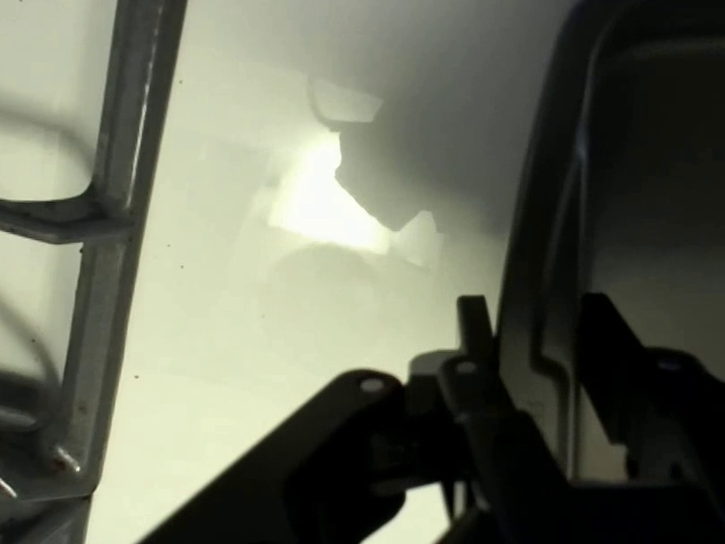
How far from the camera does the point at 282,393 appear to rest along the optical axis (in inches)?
9.61

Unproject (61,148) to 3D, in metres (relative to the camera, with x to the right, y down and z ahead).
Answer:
(-0.106, -0.044, 0.241)

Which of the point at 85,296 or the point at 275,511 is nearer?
the point at 275,511

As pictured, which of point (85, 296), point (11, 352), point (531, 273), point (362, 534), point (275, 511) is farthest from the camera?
point (11, 352)

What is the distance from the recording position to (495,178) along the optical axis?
209 millimetres

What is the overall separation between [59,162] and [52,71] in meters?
0.031

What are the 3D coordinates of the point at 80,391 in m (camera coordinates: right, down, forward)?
(-0.099, 0.042, 0.240)

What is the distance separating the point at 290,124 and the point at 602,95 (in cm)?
9.5

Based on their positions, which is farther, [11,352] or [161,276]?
[11,352]

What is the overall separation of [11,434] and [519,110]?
0.206 meters

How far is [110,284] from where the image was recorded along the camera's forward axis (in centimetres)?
22.5

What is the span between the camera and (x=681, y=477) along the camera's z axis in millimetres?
98

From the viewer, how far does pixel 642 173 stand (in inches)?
7.29

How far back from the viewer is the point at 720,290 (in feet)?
0.641

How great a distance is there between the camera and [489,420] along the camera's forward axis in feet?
0.331

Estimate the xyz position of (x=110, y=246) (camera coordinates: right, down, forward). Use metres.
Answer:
(-0.081, -0.008, 0.219)

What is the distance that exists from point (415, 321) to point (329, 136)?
0.071 meters

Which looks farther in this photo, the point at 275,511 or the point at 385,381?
the point at 385,381

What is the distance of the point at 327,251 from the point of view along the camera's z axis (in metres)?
0.222

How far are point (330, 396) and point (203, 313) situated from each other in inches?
4.98

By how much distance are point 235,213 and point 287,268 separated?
0.025m

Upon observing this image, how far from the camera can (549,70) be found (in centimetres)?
19.2

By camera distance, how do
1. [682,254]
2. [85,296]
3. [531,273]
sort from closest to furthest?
[531,273] → [682,254] → [85,296]
